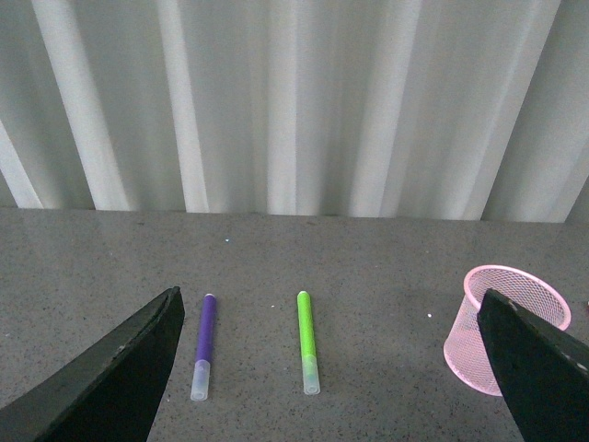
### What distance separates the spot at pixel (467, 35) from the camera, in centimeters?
51.7

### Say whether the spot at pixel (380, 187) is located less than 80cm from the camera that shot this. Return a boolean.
True

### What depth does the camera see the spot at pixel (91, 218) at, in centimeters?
62.4

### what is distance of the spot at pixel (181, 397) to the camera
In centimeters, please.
35.2

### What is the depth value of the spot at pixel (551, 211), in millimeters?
667

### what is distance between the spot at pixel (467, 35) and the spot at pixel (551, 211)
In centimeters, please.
36.4

